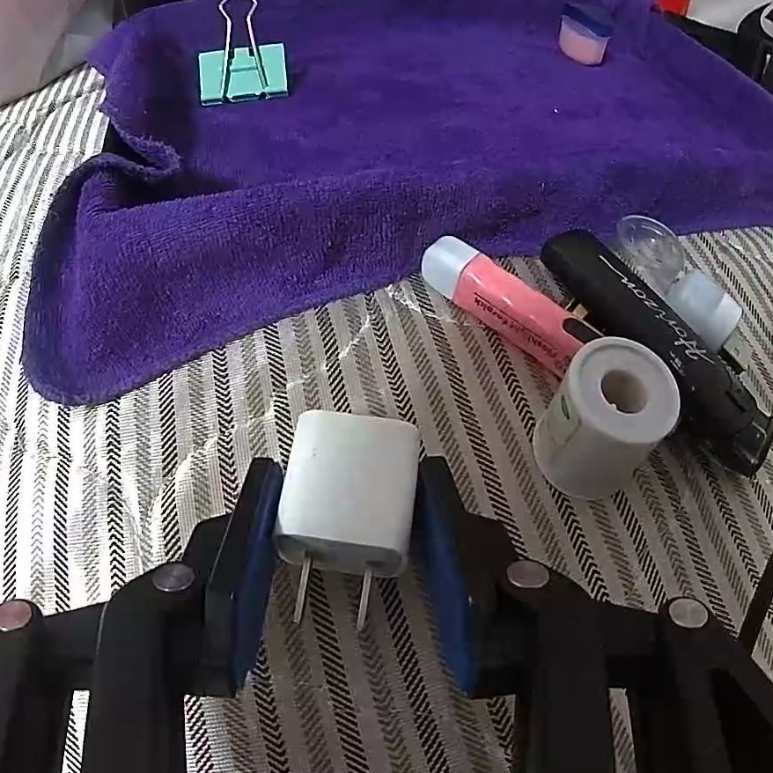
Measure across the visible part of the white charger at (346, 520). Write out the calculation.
Real span ≈ 2.5 cm
Edge pixels: (278, 512), (411, 529)
Span in the image = √((411 − 278)² + (529 − 512)²) = 134 px
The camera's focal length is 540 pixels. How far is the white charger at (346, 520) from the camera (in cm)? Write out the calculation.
Depth = focal length × real span ÷ span in the image = 540 × 2.5 ÷ 134 = 10.1 cm
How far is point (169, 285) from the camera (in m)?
0.14
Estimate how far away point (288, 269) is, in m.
0.15
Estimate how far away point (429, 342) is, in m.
0.15
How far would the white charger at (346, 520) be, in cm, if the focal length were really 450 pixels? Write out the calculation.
Depth = focal length × real span ÷ span in the image = 450 × 2.5 ÷ 134 = 8.4 cm
